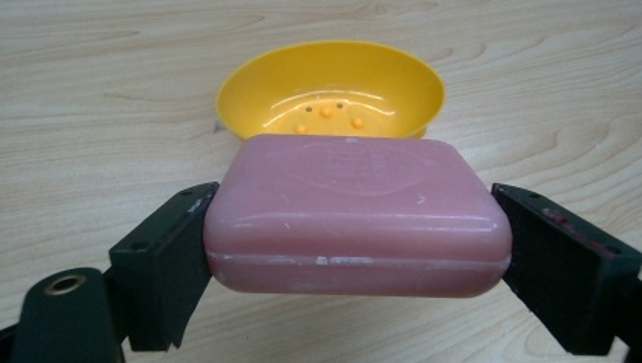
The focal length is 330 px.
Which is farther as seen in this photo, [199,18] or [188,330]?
[199,18]

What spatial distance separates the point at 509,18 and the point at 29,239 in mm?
412

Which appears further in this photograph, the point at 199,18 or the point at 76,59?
the point at 199,18

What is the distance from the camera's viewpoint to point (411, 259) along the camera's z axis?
0.073m

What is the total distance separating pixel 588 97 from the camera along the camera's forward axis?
277 mm

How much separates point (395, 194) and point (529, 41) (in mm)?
310

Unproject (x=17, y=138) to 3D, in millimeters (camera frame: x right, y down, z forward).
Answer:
(-193, -28, 207)

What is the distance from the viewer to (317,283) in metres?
0.075

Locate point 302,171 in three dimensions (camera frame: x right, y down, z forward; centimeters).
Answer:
(-0.5, -0.3, 8.6)

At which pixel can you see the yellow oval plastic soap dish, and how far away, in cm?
(330, 91), 21.2 cm

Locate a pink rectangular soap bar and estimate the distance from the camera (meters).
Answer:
[356,217], 0.073 meters

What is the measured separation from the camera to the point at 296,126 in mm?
207

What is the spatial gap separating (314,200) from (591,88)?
1.062 feet

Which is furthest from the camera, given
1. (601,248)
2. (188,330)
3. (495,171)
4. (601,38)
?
(601,38)

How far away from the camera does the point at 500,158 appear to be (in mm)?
240

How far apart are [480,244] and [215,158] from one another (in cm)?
18.0

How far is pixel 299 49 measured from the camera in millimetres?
191

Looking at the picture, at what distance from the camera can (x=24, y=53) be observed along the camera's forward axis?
23.5 centimetres

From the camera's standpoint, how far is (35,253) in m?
0.180
